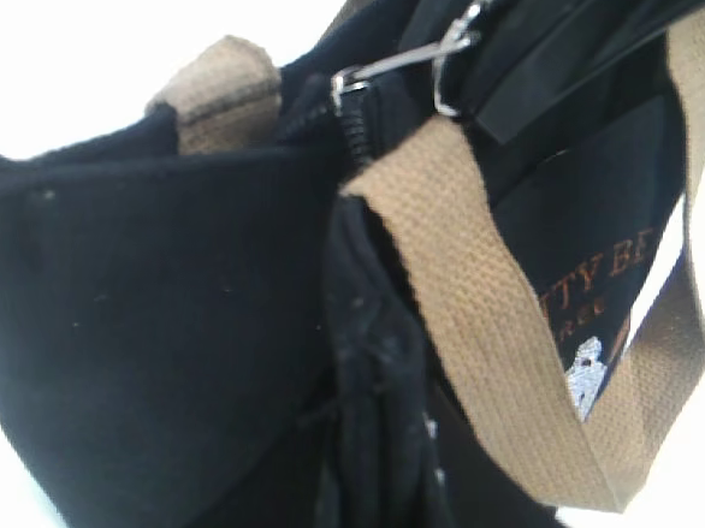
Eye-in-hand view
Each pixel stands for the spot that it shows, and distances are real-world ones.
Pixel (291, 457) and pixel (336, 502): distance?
1.2 cm
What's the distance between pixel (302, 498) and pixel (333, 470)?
0.8 cm
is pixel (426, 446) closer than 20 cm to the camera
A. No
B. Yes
B.
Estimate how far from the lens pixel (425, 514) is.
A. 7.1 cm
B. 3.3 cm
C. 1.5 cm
A.
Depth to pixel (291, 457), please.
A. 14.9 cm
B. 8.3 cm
B.
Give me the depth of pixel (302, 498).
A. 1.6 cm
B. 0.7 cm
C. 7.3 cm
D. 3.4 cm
C.
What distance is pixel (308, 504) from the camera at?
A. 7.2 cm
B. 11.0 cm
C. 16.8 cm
A.
